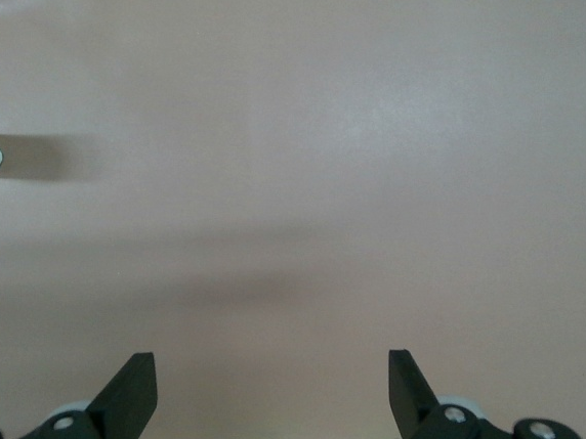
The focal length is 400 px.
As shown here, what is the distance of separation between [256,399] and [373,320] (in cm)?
25.1

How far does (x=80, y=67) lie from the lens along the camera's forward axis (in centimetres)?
64.2

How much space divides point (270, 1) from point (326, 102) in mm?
177

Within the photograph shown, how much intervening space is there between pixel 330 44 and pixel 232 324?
48.8cm

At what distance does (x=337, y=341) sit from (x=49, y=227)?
53.4cm

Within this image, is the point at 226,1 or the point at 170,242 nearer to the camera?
the point at 226,1

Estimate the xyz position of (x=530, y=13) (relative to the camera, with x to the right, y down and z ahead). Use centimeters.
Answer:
(35.4, -30.7, 57.6)

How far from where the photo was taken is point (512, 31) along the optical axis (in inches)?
22.89

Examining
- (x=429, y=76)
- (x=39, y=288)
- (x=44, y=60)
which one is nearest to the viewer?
(x=429, y=76)

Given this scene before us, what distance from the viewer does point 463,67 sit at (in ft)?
1.952

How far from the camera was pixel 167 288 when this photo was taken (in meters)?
0.687

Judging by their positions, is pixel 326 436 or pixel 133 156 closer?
pixel 133 156

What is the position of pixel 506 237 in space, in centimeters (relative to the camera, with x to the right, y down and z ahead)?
(34.2, 2.9, 62.7)

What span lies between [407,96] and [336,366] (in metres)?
0.462

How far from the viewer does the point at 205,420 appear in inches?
28.23

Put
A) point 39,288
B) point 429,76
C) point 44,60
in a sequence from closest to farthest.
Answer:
1. point 429,76
2. point 44,60
3. point 39,288

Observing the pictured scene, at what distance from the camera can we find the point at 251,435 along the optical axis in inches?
28.11

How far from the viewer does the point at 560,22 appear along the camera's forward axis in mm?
574

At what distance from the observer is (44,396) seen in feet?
2.415

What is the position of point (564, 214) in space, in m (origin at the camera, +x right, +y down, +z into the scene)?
(0.429, -0.008, 0.614)

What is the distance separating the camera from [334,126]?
2.047 feet

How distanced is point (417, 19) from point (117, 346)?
2.427ft

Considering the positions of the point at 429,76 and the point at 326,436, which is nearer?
the point at 429,76
